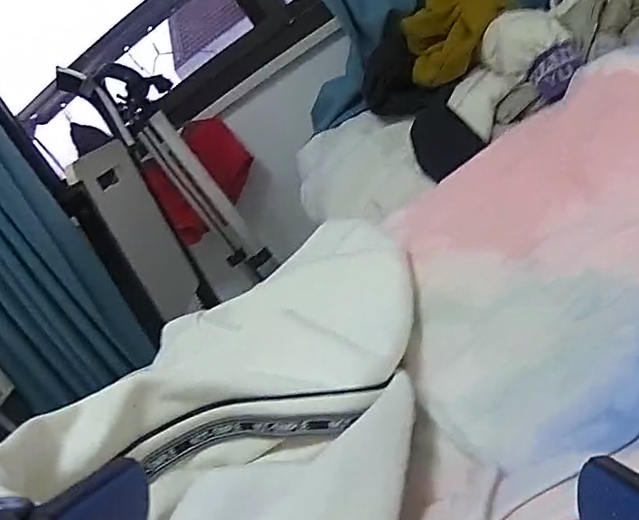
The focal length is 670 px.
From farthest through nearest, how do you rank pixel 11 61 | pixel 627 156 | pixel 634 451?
1. pixel 11 61
2. pixel 627 156
3. pixel 634 451

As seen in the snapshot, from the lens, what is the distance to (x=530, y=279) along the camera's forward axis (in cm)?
46.9

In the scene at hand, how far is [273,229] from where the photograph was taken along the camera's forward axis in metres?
1.84

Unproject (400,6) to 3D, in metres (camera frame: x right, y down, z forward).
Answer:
(0.186, -0.606, 1.522)

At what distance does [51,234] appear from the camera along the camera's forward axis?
186.1 cm

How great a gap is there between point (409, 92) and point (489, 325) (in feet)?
3.21

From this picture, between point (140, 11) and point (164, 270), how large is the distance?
1.00 m

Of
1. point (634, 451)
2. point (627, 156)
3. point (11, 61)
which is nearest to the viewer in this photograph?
point (634, 451)

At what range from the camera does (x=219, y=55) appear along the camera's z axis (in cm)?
180.0

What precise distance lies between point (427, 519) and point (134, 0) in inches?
74.07

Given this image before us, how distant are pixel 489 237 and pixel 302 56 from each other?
1307mm

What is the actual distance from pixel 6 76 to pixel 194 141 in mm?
778

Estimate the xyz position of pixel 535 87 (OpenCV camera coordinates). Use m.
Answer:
(0.378, -0.311, 1.127)

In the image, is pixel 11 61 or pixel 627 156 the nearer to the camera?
pixel 627 156

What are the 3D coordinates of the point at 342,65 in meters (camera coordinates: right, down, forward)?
(0.057, -0.508, 1.710)

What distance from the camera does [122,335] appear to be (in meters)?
1.95

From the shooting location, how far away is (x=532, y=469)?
315 millimetres

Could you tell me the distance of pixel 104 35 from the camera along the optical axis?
1898mm

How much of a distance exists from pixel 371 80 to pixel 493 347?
1071mm

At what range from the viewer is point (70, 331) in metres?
1.94

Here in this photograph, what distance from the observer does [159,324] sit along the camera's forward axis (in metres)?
1.16

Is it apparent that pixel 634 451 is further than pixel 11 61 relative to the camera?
No
